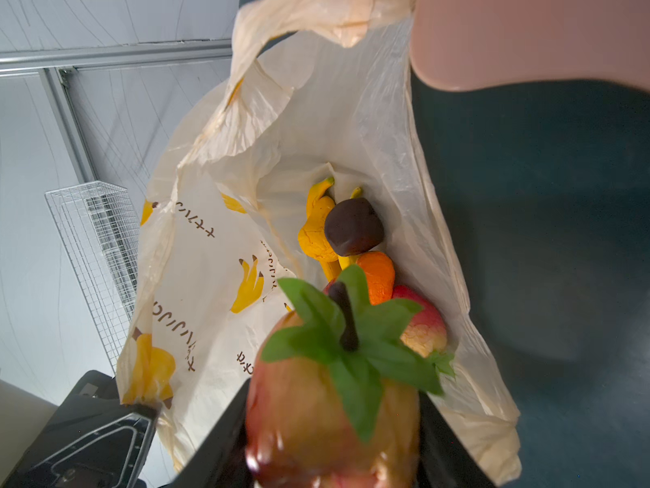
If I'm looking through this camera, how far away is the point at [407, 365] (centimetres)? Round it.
7 cm

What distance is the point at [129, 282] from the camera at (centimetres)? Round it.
65 cm

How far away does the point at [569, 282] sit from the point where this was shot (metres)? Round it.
0.15 m

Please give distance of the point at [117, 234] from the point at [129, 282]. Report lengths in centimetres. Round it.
11 cm

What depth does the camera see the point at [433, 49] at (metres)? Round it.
0.10 m

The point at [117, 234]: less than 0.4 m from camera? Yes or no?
No

